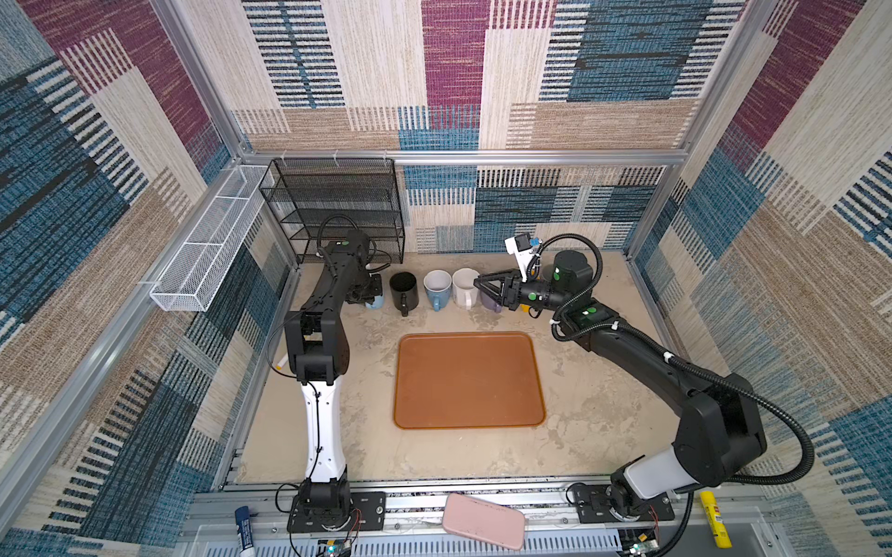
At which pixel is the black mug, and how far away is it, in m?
(403, 287), 1.021 m
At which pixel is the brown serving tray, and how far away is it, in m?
(472, 379), 0.940 m
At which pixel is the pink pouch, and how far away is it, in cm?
(504, 527), 71.6 cm
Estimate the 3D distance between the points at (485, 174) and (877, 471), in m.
0.975
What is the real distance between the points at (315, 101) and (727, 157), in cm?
99.4
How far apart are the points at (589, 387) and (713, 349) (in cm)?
32.1
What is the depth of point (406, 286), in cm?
102.8
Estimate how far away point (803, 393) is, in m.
0.663
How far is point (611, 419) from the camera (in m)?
0.871
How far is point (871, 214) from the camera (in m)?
0.550
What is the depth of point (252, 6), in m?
0.709
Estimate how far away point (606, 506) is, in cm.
74.6
